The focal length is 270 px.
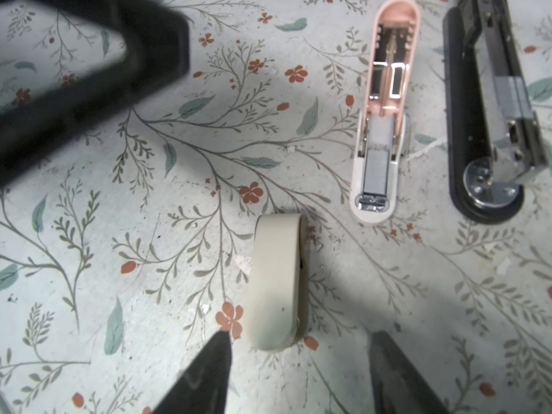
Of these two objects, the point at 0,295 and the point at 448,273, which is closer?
the point at 448,273

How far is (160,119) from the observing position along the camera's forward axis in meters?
0.221

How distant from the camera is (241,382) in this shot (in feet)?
0.499

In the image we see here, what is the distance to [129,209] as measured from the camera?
20.2 cm

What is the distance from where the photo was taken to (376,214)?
151mm

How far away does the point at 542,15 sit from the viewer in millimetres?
171

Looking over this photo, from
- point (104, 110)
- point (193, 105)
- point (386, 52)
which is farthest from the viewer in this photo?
point (193, 105)

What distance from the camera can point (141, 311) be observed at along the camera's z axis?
0.583 feet

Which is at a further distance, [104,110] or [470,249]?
[470,249]

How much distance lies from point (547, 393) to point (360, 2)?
0.267 meters

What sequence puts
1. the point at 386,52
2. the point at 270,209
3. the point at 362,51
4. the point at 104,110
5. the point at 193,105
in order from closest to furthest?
the point at 104,110, the point at 386,52, the point at 270,209, the point at 362,51, the point at 193,105

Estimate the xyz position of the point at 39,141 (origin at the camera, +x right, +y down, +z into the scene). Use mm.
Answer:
(-51, -14, 63)

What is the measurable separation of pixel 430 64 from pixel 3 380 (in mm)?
340

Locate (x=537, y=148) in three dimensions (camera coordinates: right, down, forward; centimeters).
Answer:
(12.2, -2.5, 11.2)

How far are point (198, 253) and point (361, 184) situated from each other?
0.110 metres

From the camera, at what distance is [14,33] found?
11.90 inches

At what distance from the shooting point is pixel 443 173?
0.516ft

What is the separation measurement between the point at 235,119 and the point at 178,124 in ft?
0.152

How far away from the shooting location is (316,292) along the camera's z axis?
15.6cm

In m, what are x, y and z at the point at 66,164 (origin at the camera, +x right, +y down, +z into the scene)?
(-0.165, -0.032, 0.229)

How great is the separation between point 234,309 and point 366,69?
18.1 cm

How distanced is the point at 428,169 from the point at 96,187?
23.6cm

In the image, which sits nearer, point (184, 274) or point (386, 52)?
point (386, 52)
